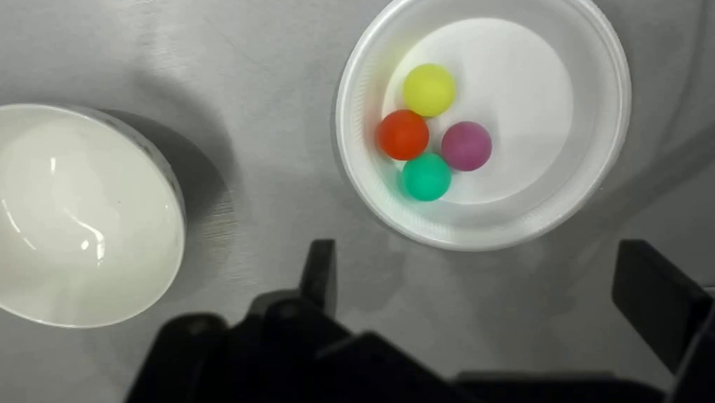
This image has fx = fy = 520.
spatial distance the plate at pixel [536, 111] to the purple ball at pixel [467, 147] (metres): 0.07
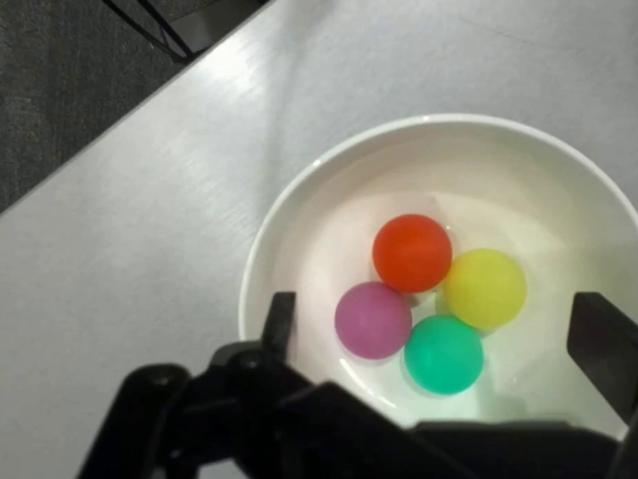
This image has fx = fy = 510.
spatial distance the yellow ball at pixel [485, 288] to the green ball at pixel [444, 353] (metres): 0.04
